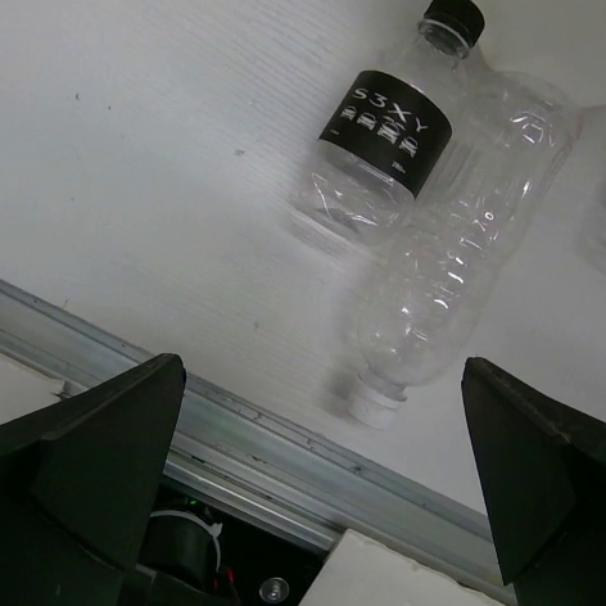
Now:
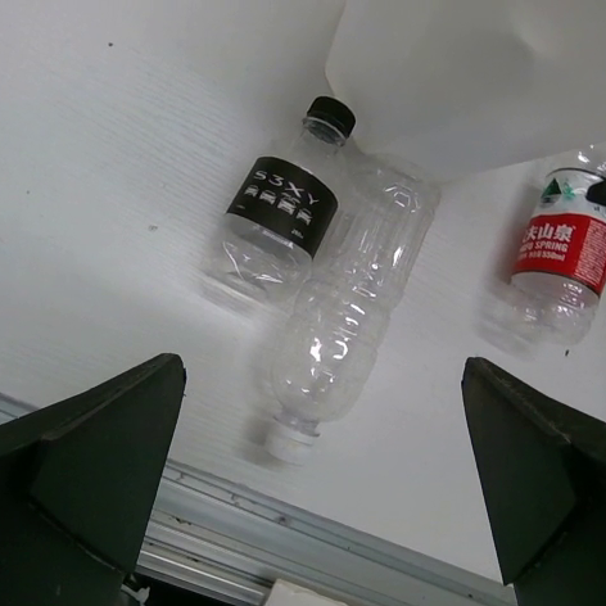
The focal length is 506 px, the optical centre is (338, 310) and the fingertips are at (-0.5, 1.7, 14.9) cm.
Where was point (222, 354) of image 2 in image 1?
[306, 297]
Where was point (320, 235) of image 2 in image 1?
[426, 171]
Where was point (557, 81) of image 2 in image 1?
out of view
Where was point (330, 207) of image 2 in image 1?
[442, 136]
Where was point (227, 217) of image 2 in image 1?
[321, 143]
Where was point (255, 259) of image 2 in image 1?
[348, 195]
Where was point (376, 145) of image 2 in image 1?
[508, 61]
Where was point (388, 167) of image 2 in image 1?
[519, 88]
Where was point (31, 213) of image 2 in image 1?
[112, 132]
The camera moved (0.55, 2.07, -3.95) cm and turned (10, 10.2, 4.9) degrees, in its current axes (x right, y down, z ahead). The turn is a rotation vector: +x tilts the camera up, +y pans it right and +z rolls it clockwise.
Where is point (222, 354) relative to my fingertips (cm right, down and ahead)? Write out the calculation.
In image 1: (306, 297)
Lens distortion: small
Corrected for the turn = (306, 297) rotated by (-10, -10.2, -4.9) degrees = (215, 394)
Parallax in y = 394 − 354 = 40 px
Pixels from centre = 394 − 310 = 84 px
Depth = (focal length × move down − pixels from centre × move ahead) ÷ parallax = (506 × 2.07 − 84 × (-3.95)) ÷ 40 = (1047.42 − (-331.8)) ÷ 40 = 1379.22 ÷ 40 = 34.5 cm
Right of the camera = (x − centre x) × depth ÷ focal length = (222 − 338) × 34.5 ÷ 506 = -7.9 cm
Down from the camera = (y − centre y) × depth ÷ focal length = (354 − 310) × 34.5 ÷ 506 = 3.0 cm
From the fingertips = (right, down, depth) − fingertips = (-7.9, 3.0, 34.5) − (-0.5, 1.7, 14.9) = (-7.4, 1.3, 19.6) cm
Between the fingers? no
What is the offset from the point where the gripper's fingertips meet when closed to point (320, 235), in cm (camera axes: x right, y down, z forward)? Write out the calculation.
In image 1: (426, 171)
Lens distortion: small
Corrected for the turn = (426, 171) rotated by (-10, -10.2, -4.9) degrees = (326, 261)
Parallax in y = 261 − 235 = 26 px
Pixels from centre = 261 − 310 = -49 px
Depth = (focal length × move down − pixels from centre × move ahead) ÷ parallax = (506 × 2.07 − (-49) × (-3.95)) ÷ 26 = (1047.42 − 193.55) ÷ 26 = 853.87 ÷ 26 = 32.8 cm
Right of the camera = (x − centre x) × depth ÷ focal length = (320 − 338) × 32.8 ÷ 506 = -1.2 cm
Down from the camera = (y − centre y) × depth ÷ focal length = (235 − 310) × 32.8 ÷ 506 = -4.9 cm
From the fingertips = (right, down, depth) − fingertips = (-1.2, -4.9, 32.8) − (-0.5, 1.7, 14.9) = (-0.7, -6.6, 17.9) cm
Between the fingers? no
